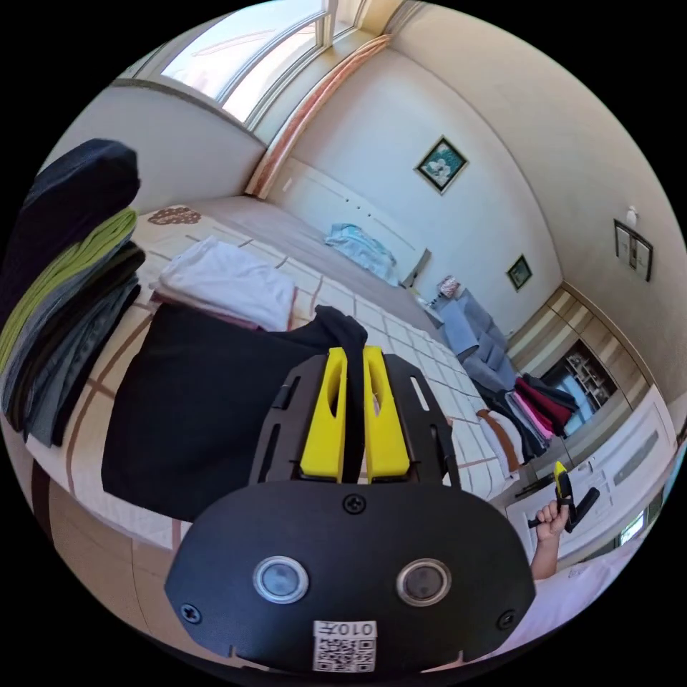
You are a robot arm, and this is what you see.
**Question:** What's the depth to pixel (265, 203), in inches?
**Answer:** 61.2 inches.

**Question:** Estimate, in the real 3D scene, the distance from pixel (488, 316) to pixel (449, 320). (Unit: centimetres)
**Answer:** 102.1 centimetres.

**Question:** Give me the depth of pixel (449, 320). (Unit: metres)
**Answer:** 2.476 metres.

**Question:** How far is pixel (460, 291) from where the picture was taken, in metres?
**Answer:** 2.646 metres.

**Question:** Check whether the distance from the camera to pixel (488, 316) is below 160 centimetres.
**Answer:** Nope.

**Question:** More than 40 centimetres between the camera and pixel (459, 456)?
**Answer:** Yep.

